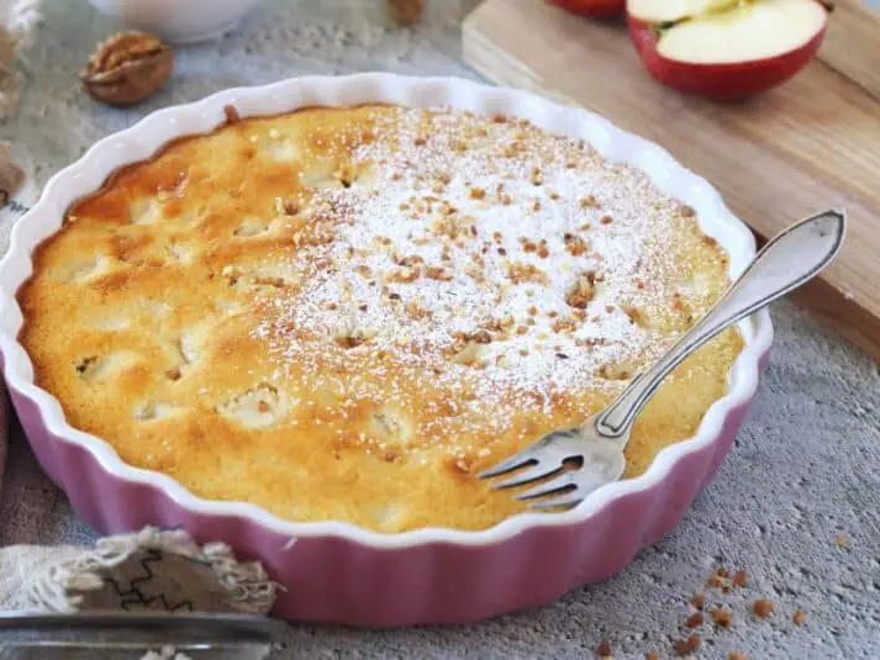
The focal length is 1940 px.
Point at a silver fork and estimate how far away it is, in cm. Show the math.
Position in the image: (615, 421)
Endpoints: (521, 500), (842, 211)
Apparent span = sqrt((842 - 521)^2 + (500 - 211)^2) = 432 px
Real span: about 14.2 cm
Distance = focal length * real span / apparent span = 1940 * 14.2 / 432 = 63.8 cm
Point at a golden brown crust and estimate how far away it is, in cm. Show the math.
Position in the image: (414, 369)
Endpoints: (25, 328), (722, 289)
Apparent span = sqrt((722 - 25)^2 + (328 - 289)^2) = 698 px
Real span: about 24.9 cm
Distance = focal length * real span / apparent span = 1940 * 24.9 / 698 = 69.2 cm
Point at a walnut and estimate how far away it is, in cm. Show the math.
Position in the image: (127, 68)
Endpoints: (84, 85), (173, 51)
Apparent span = sqrt((173 - 84)^2 + (85 - 51)^2) = 95 px
Real span: about 4.2 cm
Distance = focal length * real span / apparent span = 1940 * 4.2 / 95 = 85.8 cm
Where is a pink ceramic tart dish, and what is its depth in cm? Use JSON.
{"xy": [343, 548], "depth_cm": 60.8}
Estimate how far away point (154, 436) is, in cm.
64.9
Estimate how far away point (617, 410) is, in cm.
63.8
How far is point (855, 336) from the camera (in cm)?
72.3
